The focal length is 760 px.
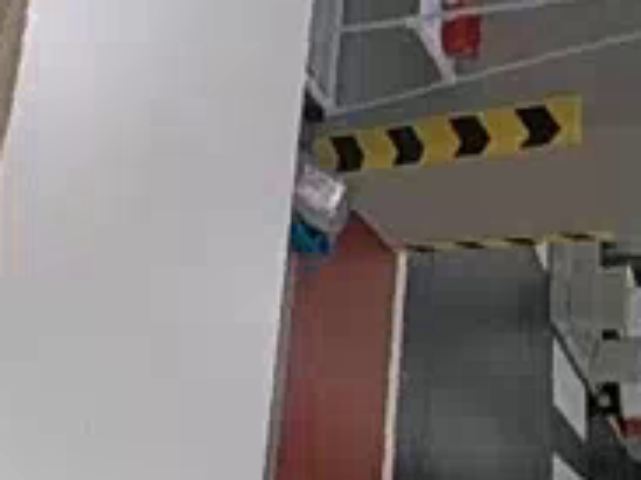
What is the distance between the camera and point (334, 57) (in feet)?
8.12

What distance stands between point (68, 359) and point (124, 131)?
0.389ft

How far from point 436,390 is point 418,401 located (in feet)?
0.89

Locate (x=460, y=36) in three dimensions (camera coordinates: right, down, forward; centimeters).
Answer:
(36.5, -54.1, 213.2)

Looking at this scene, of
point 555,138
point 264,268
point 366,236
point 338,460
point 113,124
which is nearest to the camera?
point 113,124

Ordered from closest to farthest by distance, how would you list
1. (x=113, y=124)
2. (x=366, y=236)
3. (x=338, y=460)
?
(x=113, y=124)
(x=338, y=460)
(x=366, y=236)

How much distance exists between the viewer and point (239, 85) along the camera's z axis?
1.556ft

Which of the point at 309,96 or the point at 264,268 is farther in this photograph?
the point at 309,96

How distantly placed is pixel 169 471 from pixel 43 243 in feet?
0.46

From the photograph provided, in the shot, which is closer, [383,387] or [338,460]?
[338,460]

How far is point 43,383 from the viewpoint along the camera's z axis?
30.4 cm

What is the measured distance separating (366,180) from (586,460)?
20.006ft

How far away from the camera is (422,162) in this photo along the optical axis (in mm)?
2361

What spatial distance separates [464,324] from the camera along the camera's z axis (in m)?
4.04

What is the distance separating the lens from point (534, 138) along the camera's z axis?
2189 mm

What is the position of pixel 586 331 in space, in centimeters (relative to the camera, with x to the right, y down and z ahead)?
(227.8, 80.2, 685.1)

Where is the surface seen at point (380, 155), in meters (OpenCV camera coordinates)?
(0.172, -0.252, 2.372)

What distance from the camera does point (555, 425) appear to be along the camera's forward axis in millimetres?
6236

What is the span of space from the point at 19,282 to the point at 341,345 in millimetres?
2374

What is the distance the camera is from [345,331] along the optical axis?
2.67 metres

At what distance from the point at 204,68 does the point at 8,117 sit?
0.16 meters

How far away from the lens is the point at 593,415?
27.473 feet

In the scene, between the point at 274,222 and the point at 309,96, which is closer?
the point at 274,222
